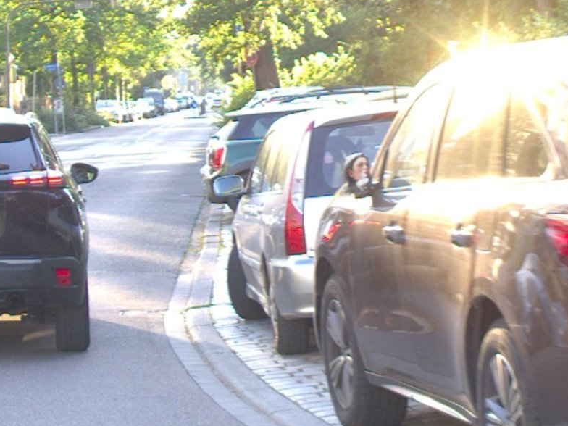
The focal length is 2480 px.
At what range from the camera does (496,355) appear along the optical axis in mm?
9007

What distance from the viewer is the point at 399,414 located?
11149 mm

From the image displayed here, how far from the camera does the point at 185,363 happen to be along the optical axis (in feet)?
50.4

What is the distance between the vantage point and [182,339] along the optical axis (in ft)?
56.1

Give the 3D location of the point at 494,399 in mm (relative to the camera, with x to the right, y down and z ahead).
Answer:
(755, 665, 8997)

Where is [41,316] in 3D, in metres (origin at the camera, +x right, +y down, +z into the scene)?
(-1.54, 0.66, 15.76)

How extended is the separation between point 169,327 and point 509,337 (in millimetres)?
9244

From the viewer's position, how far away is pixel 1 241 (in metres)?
14.8

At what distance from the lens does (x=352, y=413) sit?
38.8ft

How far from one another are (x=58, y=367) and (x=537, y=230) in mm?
7667

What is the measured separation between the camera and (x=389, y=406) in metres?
11.1

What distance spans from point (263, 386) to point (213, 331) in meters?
3.66

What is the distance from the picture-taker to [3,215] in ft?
48.6

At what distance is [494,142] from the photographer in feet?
30.0

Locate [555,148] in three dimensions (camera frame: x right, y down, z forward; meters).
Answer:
(0.92, -0.22, 8.47)
